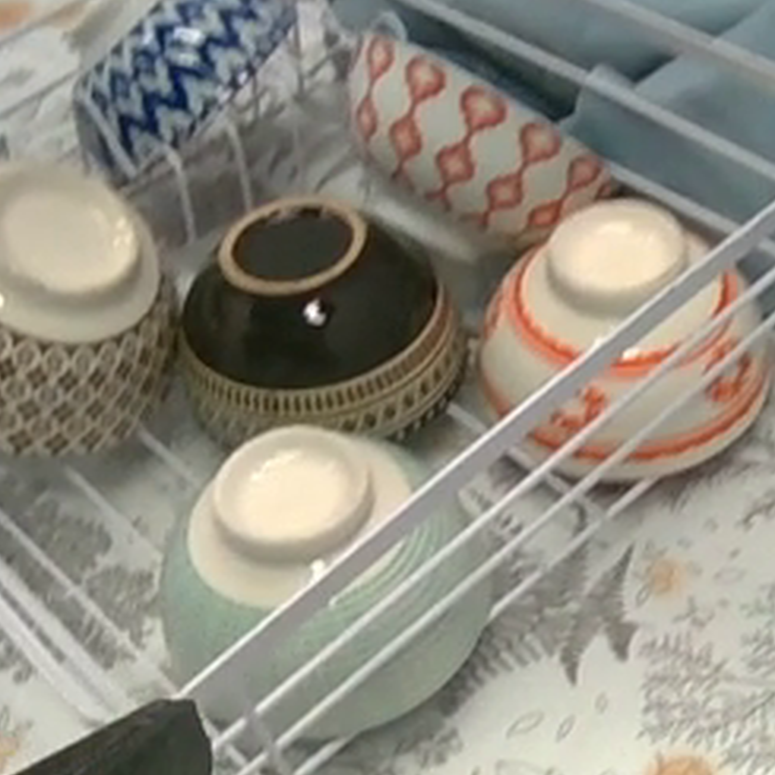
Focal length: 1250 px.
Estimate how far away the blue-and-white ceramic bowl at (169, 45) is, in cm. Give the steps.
Physical size ≈ 7.5 cm
Edges: (92, 3), (226, 113)
Size in the image = √((226 − 92)² + (113 − 3)²) = 173 px
Depth = focal length × physical size ÷ size in the image = 1250 × 7.5 ÷ 173 = 54.2 cm
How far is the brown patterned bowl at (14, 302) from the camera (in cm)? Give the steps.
Physical size ≈ 10.0 cm
Edges: (14, 162), (14, 450)
Size in the image = 450 − 162 = 288 px
Depth = focal length × physical size ÷ size in the image = 1250 × 10.0 ÷ 288 = 43.4 cm
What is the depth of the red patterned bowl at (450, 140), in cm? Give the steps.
Physical size ≈ 9.8 cm
Edges: (349, 75), (572, 214)
Size in the image = √((572 − 349)² + (214 − 75)²) = 263 px
Depth = focal length × physical size ÷ size in the image = 1250 × 9.8 ÷ 263 = 46.6 cm
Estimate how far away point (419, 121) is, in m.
0.442
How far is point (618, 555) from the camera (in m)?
0.453
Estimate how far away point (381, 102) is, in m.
0.450
